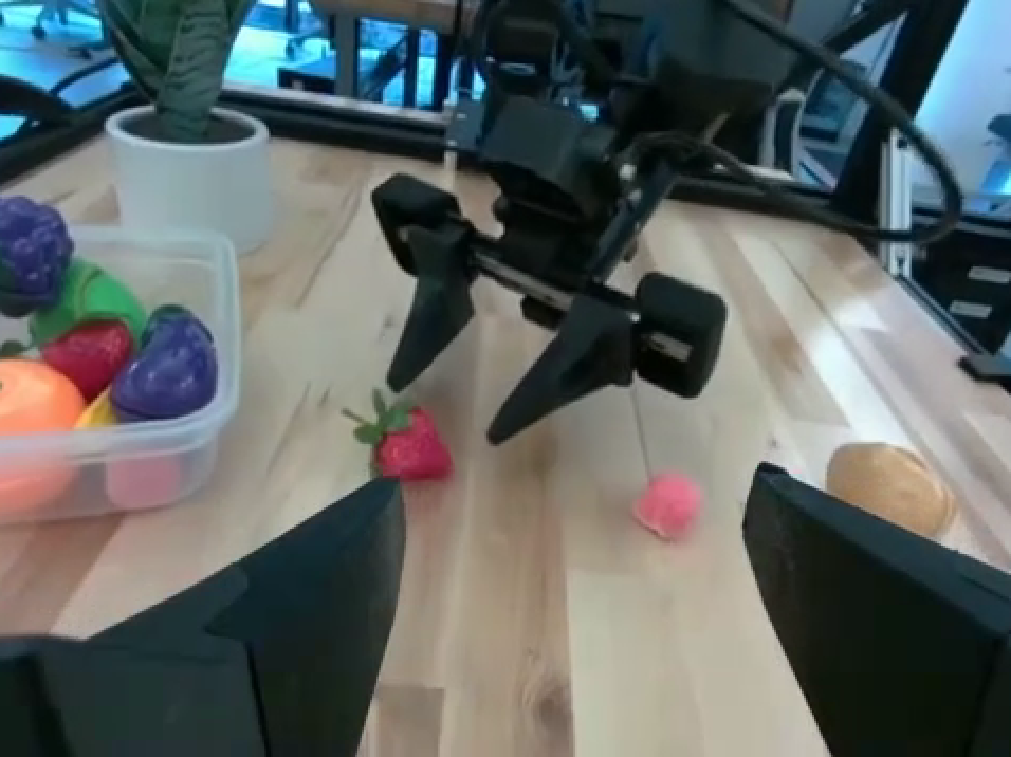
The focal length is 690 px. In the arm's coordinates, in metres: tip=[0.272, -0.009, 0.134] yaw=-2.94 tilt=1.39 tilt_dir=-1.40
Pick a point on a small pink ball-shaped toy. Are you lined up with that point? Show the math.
Small pink ball-shaped toy: at (673, 500)
Spot straight below the gripper: below the image
Error right in the image ≈ 0.082 m
Error up in the image ≈ 0.150 m
Image right, in the arm's axes = (cos(yaw), sin(yaw)) = (cos(-2.94), sin(-2.94)) = (-0.980, -0.200)
Image up, in the arm's axes = (-sin(yaw), cos(yaw)) = (0.200, -0.980)
Move = error right · image right + error up · image up = 0.082 · (-0.980, -0.200) + 0.150 · (0.200, -0.980) = (-0.050, -0.163) m
New position = tip + move = (0.272, -0.009) + (-0.050, -0.163) = (0.222, -0.172) m
Length of the move = √((-0.050)² + (-0.163)²) = 0.170 m
Lined up (within 0.02 m)? 0.170 ≥ 0.02, so no
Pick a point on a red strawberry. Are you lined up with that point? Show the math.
Red strawberry: at (413, 459)
Spot straight below the gripper: below the image
Error right in the image ≈ -0.033 m
Error up in the image ≈ 0.154 m
Image right, in the arm's axes = (cos(yaw), sin(yaw)) = (cos(-2.94), sin(-2.94)) = (-0.980, -0.200)
Image up, in the arm's axes = (-sin(yaw), cos(yaw)) = (0.200, -0.980)
Move = error right · image right + error up · image up = -0.033 · (-0.980, -0.200) + 0.154 · (0.200, -0.980) = (0.063, -0.144) m
New position = tip + move = (0.272, -0.009) + (0.063, -0.144) = (0.335, -0.153) m
Length of the move = √(0.063² + (-0.144)²) = 0.157 m
Lined up (within 0.02 m)? 0.157 ≥ 0.02, so no
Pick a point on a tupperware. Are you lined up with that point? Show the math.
Tupperware: at (127, 468)
Spot straight below the gripper: below the image
Error right in the image ≈ -0.133 m
Error up in the image ≈ 0.111 m
Image right, in the arm's axes = (cos(yaw), sin(yaw)) = (cos(-2.94), sin(-2.94)) = (-0.980, -0.200)
Image up, in the arm's axes = (-sin(yaw), cos(yaw)) = (0.200, -0.980)
Move = error right · image right + error up · image up = -0.133 · (-0.980, -0.200) + 0.111 · (0.200, -0.980) = (0.153, -0.082) m
New position = tip + move = (0.272, -0.009) + (0.153, -0.082) = (0.425, -0.091) m
Length of the move = √(0.153² + (-0.082)²) = 0.174 m
Lined up (within 0.02 m)? 0.174 ≥ 0.02, so no
